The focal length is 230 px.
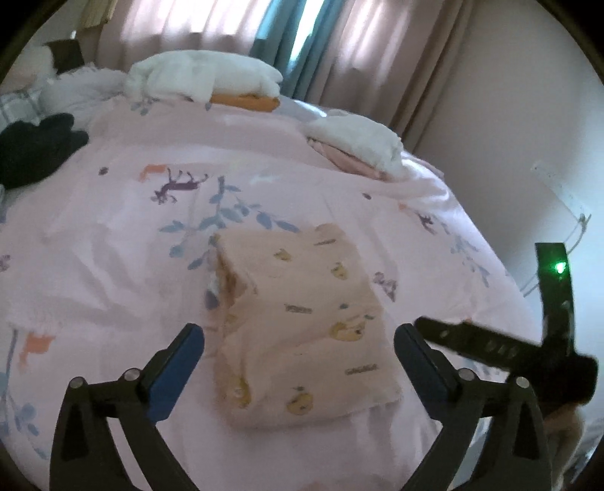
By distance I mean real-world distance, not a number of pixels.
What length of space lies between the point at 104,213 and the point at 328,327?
33.4cm

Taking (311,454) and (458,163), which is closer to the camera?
(311,454)

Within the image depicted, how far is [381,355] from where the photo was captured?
195 millimetres

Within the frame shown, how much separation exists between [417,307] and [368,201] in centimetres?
28.3

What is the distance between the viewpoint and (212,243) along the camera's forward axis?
267 mm

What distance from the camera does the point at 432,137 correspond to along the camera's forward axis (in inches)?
48.98

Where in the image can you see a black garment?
(34,147)

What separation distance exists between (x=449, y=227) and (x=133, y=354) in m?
0.733

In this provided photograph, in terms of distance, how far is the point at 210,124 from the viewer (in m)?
0.495

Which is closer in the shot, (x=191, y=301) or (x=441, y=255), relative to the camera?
(x=191, y=301)

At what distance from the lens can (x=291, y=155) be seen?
53.3 cm

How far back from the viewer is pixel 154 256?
0.224 m

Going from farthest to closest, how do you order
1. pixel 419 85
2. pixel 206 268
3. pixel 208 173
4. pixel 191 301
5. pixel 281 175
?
pixel 419 85 → pixel 281 175 → pixel 208 173 → pixel 206 268 → pixel 191 301

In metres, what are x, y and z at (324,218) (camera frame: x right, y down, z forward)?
(0.040, -0.065, 0.385)

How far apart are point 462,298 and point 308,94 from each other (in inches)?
48.74

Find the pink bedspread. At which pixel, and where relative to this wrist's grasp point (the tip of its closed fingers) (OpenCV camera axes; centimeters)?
(113,234), offset (-23.8, -6.4, 9.4)

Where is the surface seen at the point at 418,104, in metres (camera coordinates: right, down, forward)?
(0.787, -1.028, 1.159)

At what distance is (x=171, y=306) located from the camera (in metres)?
0.191

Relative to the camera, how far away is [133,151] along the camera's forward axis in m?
0.382
